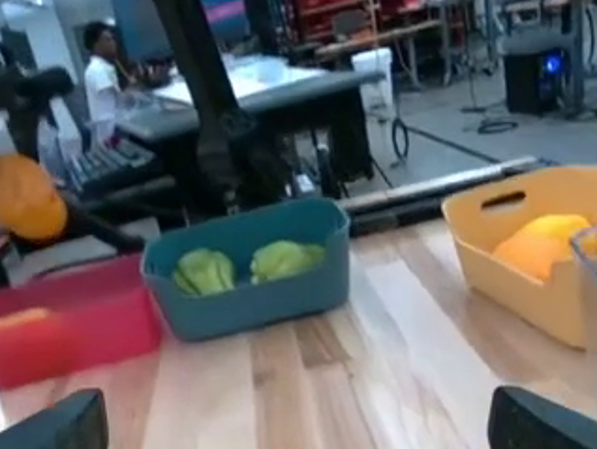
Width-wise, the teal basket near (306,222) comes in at 18.7 cm.
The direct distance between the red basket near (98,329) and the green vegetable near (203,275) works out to 11.8 cm.
